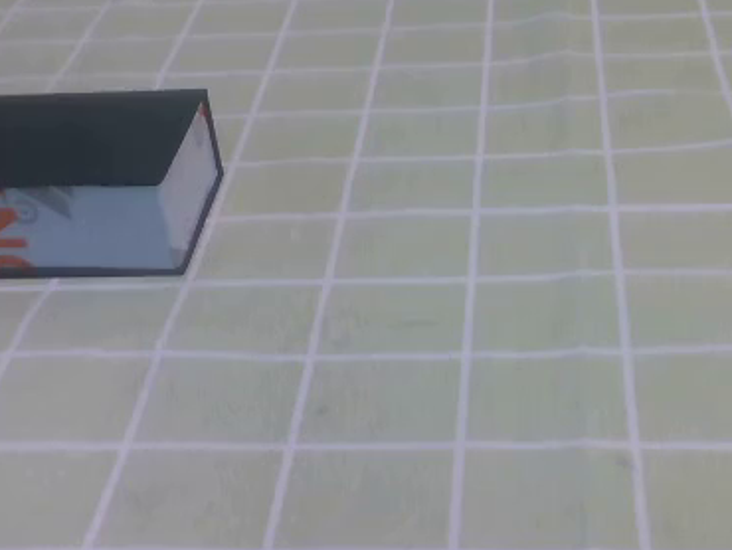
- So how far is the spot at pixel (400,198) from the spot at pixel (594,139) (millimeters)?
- About 86 mm, straight-line.
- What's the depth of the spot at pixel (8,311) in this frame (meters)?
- That's 0.42 m.
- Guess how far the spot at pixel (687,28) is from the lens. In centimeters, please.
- Roughly 56 cm from the viewpoint.
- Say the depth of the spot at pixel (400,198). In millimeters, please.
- Roughly 455 mm.
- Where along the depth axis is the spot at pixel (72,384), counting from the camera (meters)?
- 0.38 m, roughly.
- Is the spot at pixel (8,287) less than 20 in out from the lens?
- yes
